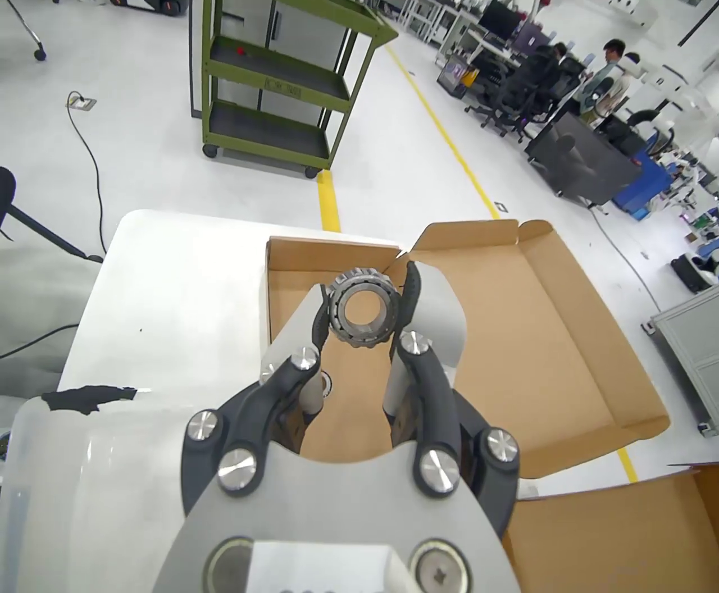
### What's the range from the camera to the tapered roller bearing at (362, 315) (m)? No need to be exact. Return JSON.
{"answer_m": 0.41}

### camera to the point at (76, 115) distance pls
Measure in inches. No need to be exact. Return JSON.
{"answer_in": 46}

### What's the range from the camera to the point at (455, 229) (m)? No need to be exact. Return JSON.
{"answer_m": 0.41}

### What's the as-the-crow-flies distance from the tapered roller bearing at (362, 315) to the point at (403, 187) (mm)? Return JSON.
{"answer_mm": 1472}

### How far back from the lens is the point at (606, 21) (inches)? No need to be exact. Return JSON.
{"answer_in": 144}

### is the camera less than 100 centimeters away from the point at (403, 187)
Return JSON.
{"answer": false}

